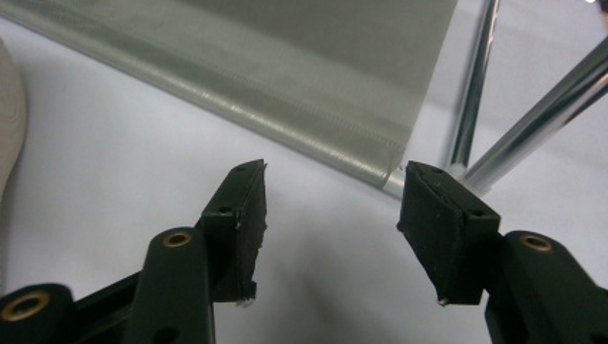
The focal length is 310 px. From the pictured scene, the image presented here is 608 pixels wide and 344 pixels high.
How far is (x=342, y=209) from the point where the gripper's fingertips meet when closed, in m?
0.03

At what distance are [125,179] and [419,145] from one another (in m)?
0.14

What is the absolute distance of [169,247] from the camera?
0.06 meters

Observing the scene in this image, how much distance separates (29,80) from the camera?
15.6 centimetres

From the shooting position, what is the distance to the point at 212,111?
15.9 cm

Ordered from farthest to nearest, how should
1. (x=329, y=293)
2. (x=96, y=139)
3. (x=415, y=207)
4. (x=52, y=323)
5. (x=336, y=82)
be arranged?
(x=336, y=82) > (x=96, y=139) > (x=329, y=293) > (x=415, y=207) > (x=52, y=323)

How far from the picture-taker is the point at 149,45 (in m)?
0.18

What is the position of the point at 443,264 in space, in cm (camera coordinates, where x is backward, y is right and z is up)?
(-7.6, 3.4, -2.3)

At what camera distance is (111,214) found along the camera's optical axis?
0.405ft

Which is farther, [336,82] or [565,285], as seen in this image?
[336,82]

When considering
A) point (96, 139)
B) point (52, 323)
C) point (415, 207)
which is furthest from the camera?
point (96, 139)

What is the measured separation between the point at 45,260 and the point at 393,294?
0.13m

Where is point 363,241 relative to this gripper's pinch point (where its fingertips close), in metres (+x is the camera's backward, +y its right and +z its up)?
(-0.018, 0.016, -0.023)

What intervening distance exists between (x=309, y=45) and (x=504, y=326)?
178mm

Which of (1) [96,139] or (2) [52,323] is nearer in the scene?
(2) [52,323]

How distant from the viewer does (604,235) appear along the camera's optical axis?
0.15 m

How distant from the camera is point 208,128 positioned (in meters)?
0.15

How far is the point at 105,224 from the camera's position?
0.397ft

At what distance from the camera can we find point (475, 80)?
7.70 inches

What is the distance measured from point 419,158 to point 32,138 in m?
0.18

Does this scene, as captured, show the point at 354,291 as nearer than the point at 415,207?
No

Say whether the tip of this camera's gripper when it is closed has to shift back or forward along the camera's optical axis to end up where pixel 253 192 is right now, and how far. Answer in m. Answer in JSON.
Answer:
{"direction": "back", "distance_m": 0.029}

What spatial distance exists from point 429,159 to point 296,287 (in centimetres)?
9.3

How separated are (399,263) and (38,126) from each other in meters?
0.17

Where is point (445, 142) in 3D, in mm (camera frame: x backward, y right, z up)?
(-168, 77, 16)

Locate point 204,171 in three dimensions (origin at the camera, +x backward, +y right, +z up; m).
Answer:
(-0.140, -0.044, 0.000)

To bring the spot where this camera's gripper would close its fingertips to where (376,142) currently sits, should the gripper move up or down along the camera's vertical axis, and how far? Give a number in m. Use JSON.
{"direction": "up", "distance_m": 0.021}
